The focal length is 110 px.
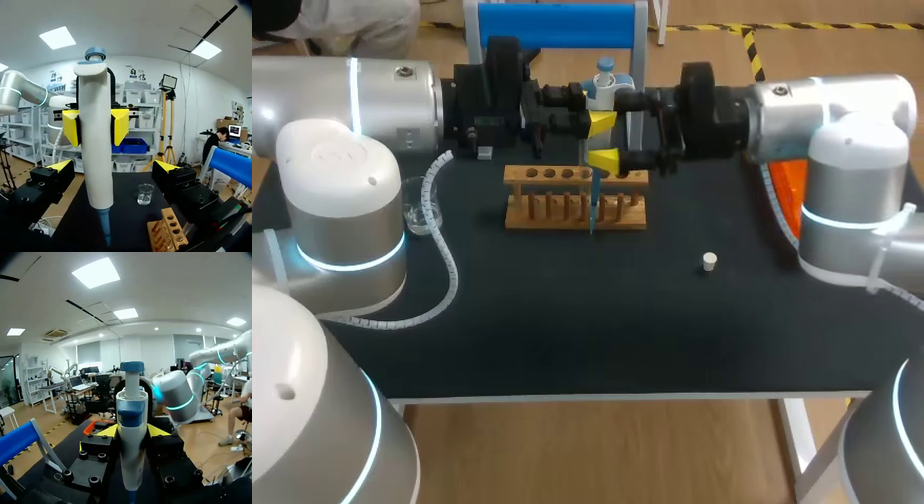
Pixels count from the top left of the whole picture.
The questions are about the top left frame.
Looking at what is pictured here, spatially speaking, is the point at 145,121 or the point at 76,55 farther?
the point at 76,55

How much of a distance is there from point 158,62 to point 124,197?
9.125 ft

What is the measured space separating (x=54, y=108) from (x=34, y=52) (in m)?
2.789

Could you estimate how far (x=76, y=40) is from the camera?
1.523 meters

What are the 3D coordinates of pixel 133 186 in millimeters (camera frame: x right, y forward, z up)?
(46, 540, -326)

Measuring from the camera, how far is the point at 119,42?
175.3 centimetres

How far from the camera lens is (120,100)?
74.58 inches

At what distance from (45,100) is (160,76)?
2482mm

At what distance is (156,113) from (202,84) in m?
1.814

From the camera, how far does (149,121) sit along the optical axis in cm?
183.0

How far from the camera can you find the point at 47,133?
2.139 metres

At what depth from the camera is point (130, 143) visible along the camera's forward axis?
6.903 feet

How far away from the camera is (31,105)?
170.5 centimetres

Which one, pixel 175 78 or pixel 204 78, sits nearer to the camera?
pixel 175 78

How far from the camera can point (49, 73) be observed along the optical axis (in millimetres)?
2163

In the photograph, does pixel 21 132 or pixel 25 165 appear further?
pixel 21 132

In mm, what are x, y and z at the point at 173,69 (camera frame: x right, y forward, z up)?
(1238, 2359, 1397)
